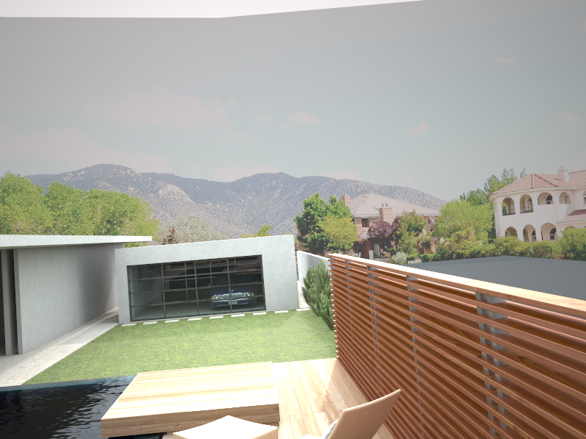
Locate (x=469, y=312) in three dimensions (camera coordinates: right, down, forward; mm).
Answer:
(1078, 566, 4072)

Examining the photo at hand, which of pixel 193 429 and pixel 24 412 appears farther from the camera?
pixel 24 412

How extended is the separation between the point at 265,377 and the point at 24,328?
1219 cm

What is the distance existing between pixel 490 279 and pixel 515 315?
112 ft

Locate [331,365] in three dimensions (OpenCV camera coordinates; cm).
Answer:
(61, 232, 1049)

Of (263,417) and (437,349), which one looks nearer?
(437,349)

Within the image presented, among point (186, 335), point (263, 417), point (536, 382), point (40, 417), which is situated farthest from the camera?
point (186, 335)

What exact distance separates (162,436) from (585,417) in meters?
5.88

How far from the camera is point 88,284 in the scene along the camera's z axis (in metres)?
26.1

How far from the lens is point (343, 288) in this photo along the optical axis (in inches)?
373

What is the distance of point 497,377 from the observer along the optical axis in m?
3.76

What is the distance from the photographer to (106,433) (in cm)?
732

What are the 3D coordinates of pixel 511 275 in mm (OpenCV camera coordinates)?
(12186, 3109, 37148)

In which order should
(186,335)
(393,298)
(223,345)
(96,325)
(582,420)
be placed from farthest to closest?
(96,325), (186,335), (223,345), (393,298), (582,420)

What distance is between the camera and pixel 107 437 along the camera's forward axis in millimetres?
7467

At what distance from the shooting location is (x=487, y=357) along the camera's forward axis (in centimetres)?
391

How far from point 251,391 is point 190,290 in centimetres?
1693

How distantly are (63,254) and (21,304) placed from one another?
4629mm

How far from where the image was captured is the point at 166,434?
7.43 metres

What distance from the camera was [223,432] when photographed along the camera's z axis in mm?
6435

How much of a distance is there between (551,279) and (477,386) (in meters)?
31.3

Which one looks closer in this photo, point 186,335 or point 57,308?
point 186,335

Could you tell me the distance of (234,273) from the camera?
2483 centimetres
